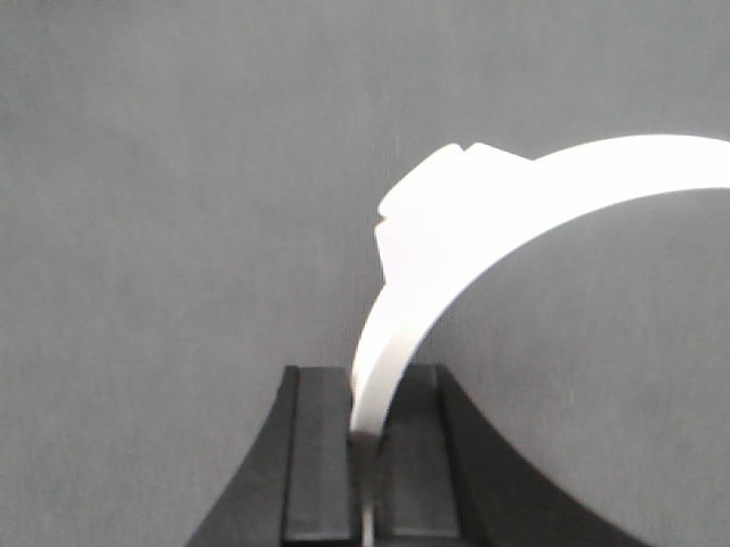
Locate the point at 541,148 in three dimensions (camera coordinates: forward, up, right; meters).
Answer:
(0.468, 0.087, 0.146)

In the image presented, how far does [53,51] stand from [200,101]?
176 millimetres

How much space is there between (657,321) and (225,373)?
0.289m

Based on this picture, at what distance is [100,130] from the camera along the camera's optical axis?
1.639 ft

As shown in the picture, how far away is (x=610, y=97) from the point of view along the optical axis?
0.498 m

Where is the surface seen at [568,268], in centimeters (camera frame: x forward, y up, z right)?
(40.4, -1.0, 14.5)

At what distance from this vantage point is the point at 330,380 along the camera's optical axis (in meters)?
0.108

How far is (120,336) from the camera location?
1.279ft

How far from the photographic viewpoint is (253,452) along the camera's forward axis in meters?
0.090

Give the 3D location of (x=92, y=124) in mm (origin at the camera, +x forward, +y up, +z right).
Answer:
(503, 115, -239)

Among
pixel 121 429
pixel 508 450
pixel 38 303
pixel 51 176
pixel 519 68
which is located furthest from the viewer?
pixel 519 68

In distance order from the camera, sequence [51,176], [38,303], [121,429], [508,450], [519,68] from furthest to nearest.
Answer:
[519,68]
[51,176]
[38,303]
[121,429]
[508,450]

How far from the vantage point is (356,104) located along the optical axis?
0.506 m

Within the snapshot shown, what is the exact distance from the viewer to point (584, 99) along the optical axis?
0.498 metres

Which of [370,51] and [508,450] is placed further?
[370,51]

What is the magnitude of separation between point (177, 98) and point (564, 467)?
433 millimetres

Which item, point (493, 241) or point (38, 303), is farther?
point (38, 303)

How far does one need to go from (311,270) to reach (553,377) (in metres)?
0.179

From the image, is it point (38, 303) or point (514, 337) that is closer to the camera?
point (514, 337)

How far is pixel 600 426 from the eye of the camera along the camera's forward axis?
1.127ft

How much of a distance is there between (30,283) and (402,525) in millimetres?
420

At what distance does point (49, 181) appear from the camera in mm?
469

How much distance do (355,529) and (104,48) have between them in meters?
0.597
